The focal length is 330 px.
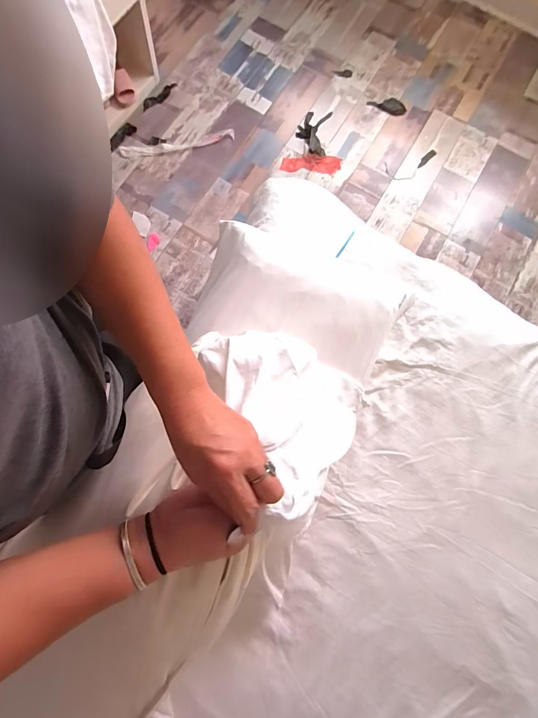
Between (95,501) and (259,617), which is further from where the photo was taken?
(259,617)

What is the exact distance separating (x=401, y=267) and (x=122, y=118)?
1427 millimetres

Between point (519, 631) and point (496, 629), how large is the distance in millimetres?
45

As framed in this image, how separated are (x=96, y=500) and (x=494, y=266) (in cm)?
170.4

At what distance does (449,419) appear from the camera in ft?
2.704

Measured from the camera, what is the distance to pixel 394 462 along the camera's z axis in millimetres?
801

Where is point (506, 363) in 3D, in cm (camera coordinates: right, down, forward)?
(56.1, 0.2, 85.3)

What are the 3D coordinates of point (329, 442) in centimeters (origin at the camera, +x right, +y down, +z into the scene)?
(8.4, 11.8, 50.6)

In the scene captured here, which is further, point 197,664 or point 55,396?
point 197,664

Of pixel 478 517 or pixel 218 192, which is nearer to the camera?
pixel 478 517

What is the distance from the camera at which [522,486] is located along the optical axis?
82.7cm

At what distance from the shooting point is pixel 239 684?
2.283ft

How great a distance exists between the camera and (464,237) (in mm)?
1492

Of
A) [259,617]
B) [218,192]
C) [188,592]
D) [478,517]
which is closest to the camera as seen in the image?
[188,592]

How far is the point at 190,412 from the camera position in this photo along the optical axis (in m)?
0.302

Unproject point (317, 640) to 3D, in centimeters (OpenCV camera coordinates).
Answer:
(8.9, 56.5, 72.8)

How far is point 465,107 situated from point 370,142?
508 mm

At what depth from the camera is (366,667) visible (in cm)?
73.2

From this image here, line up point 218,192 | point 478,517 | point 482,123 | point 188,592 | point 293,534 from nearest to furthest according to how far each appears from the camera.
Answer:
point 188,592, point 293,534, point 478,517, point 218,192, point 482,123

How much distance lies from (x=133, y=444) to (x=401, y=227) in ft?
4.799

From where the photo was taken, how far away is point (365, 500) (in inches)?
30.79

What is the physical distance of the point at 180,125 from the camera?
4.568 ft

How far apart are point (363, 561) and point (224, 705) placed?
1.252 ft
